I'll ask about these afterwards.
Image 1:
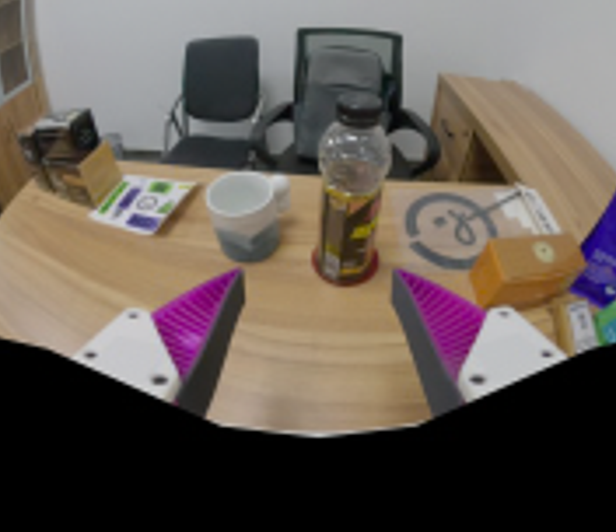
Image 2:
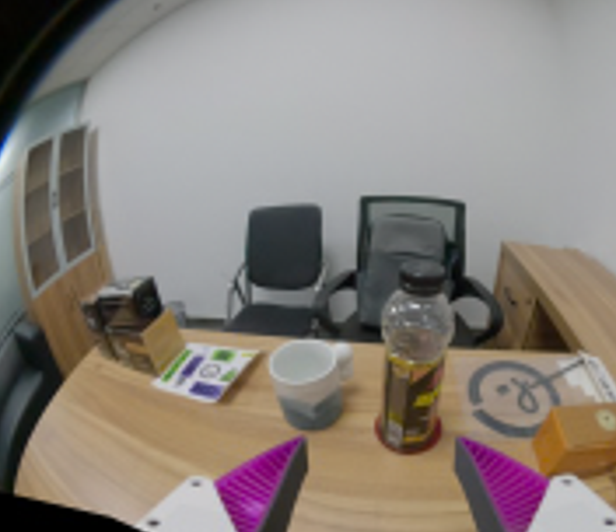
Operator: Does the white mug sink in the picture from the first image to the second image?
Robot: yes
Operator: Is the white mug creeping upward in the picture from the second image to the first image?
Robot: yes
